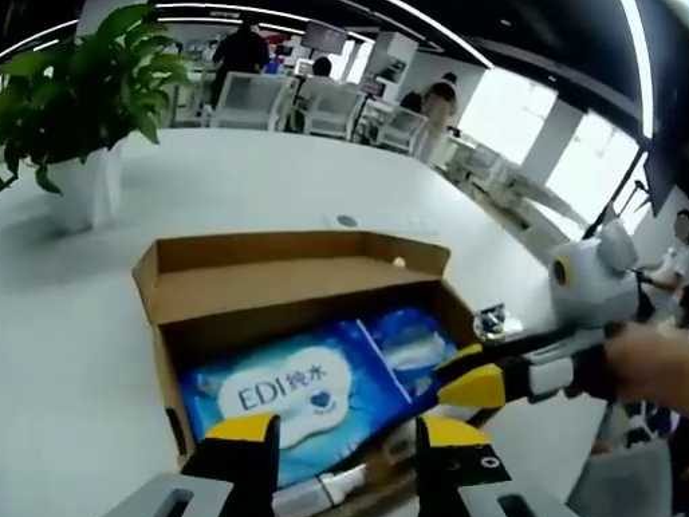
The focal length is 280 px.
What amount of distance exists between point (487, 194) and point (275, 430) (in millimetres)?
5044

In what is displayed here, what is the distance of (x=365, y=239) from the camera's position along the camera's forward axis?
1.427ft

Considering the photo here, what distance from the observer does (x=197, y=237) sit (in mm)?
301

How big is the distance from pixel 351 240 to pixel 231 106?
182.7 centimetres

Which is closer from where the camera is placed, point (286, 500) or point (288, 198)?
point (286, 500)

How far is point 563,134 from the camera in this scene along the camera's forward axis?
128.50 inches

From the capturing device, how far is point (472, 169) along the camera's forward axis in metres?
4.232

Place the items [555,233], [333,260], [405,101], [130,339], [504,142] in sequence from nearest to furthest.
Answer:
[130,339] < [333,260] < [555,233] < [405,101] < [504,142]

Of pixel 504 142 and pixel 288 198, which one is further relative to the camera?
pixel 504 142

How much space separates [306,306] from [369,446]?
0.136 m

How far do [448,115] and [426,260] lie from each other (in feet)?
11.036

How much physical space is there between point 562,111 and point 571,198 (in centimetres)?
150.8

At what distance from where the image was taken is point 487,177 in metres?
4.110

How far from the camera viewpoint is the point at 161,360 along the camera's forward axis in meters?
0.140

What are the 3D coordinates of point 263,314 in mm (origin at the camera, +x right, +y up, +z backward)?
(-62, -42, -209)

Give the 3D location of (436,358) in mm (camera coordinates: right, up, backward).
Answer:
(92, -99, -261)

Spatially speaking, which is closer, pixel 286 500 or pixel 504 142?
pixel 286 500

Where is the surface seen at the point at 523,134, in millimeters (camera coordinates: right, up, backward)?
(3056, 2237, -3867)

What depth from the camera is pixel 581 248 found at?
0.156 m

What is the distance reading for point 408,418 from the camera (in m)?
0.223

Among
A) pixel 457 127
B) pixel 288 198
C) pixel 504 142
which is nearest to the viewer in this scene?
pixel 288 198

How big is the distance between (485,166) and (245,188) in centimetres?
457.2

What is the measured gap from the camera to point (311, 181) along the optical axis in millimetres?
640
